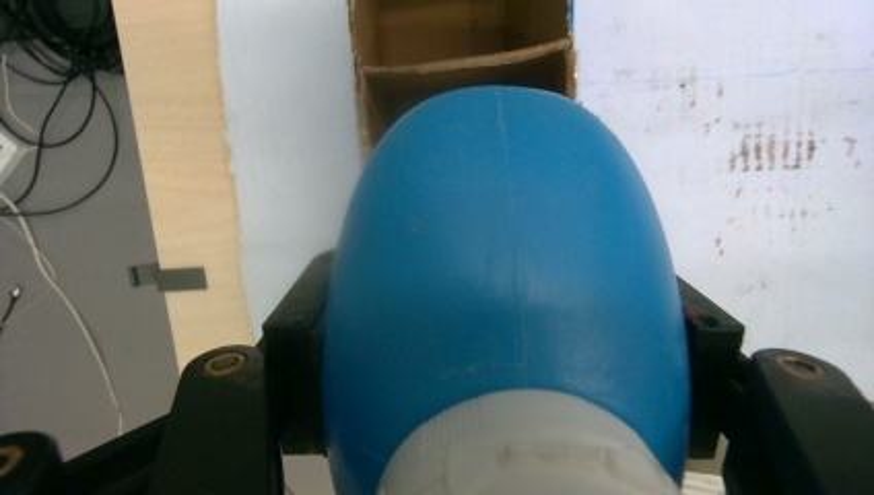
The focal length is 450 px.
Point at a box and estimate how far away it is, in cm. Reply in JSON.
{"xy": [435, 46], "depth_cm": 36.0}
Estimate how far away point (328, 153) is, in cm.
38.2
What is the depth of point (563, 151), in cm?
7.9
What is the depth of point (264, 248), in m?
0.399
